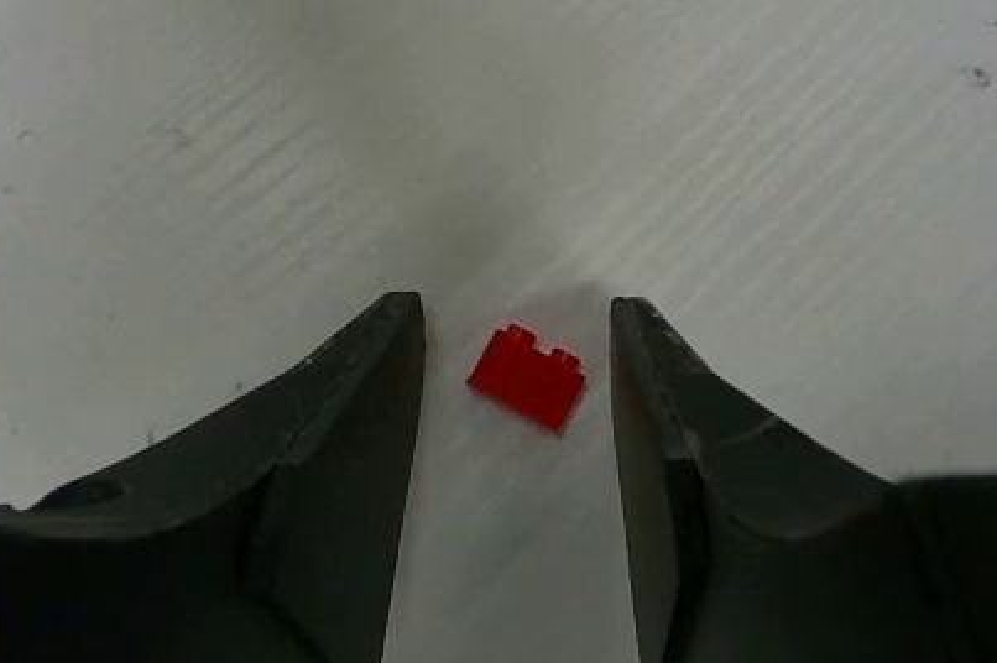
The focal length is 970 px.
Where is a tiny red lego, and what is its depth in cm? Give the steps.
Pixel: (520, 377)
Edge pixels: (485, 351), (576, 402)
Span in the image = sqrt((576 - 485)**2 + (402 - 351)**2) = 104 px
True span ~ 1.6 cm
Depth = focal length * true span / span in the image = 970 * 1.6 / 104 = 14.9 cm
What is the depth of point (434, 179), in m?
0.159
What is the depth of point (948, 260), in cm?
16.4
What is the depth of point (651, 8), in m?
0.165
